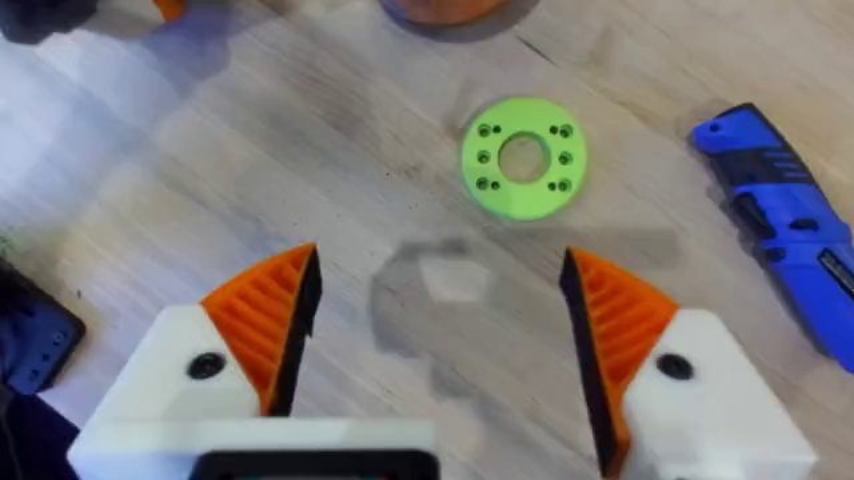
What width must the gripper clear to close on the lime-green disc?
9 centimeters
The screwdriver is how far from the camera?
32 centimeters
